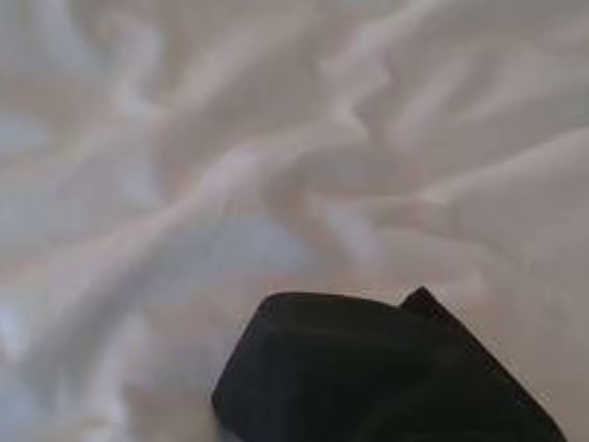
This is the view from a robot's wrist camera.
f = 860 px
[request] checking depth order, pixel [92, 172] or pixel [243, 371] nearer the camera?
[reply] pixel [243, 371]
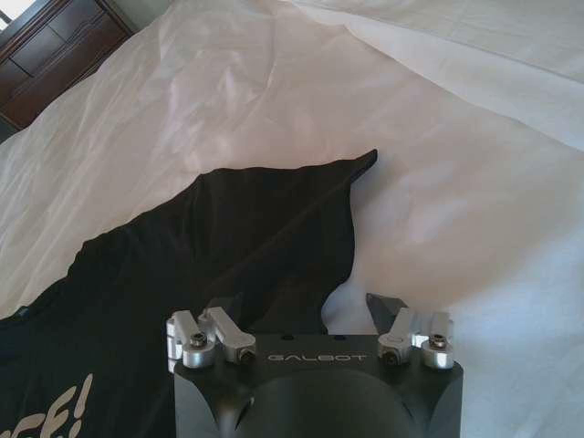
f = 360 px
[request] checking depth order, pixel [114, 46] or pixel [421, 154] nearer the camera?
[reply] pixel [421, 154]
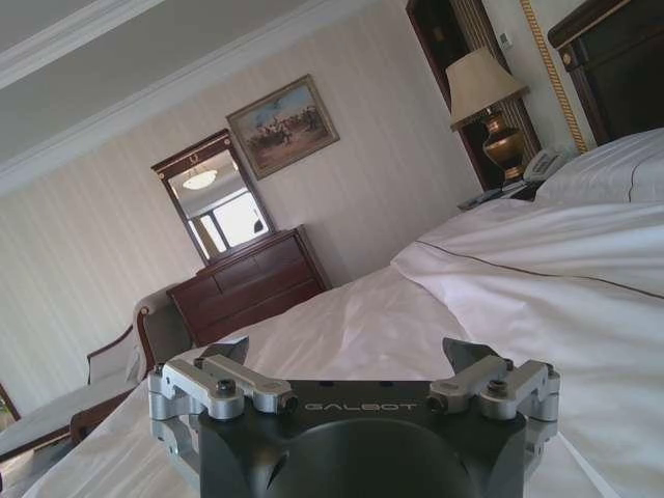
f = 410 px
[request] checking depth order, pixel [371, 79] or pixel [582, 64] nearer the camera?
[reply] pixel [582, 64]
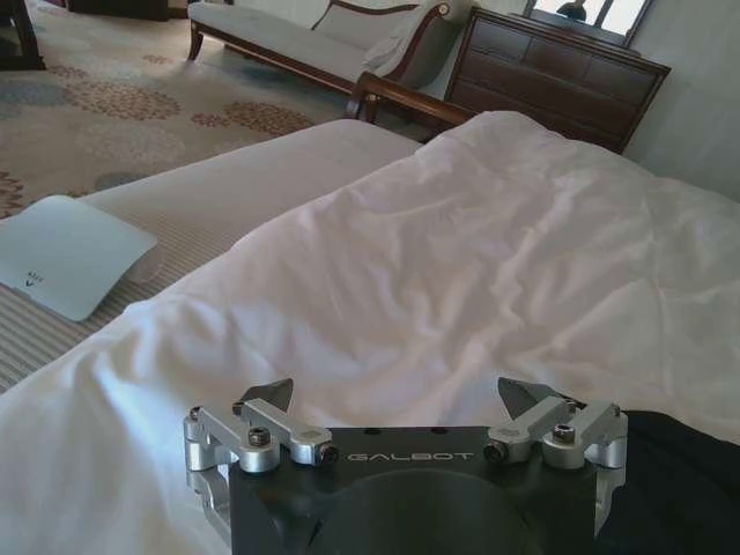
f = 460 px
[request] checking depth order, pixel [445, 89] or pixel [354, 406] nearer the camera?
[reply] pixel [354, 406]
